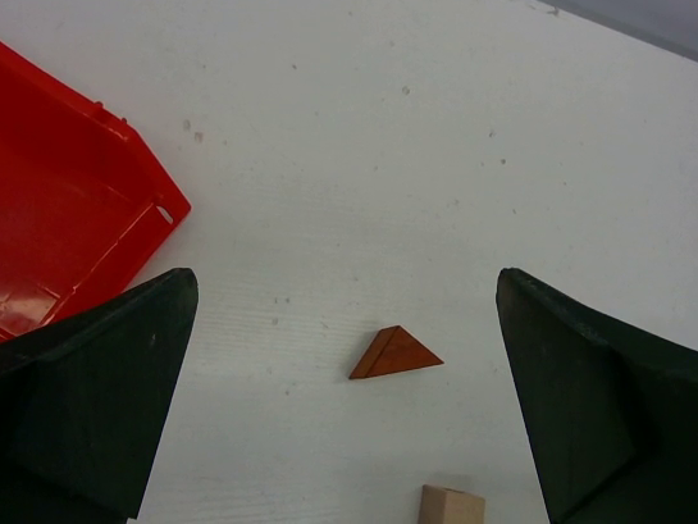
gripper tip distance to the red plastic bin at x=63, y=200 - 24 centimeters
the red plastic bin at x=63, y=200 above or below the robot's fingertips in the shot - above
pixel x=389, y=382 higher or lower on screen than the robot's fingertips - lower
